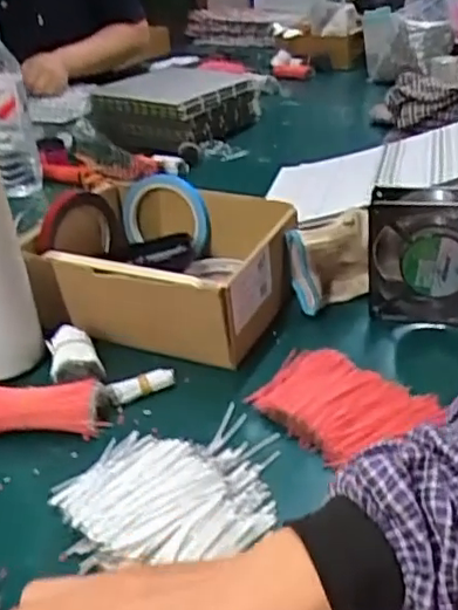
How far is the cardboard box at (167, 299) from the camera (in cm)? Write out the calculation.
Endpoints: (24, 251), (288, 289)
Physical span ~ 25.7 cm
Apparent span = sqrt((288 - 24)**2 + (289 - 251)**2) = 267 px
Focal length ~ 680 px
Distance from the camera = focal length * physical span / apparent span = 680 * 25.7 / 267 = 65.5 cm
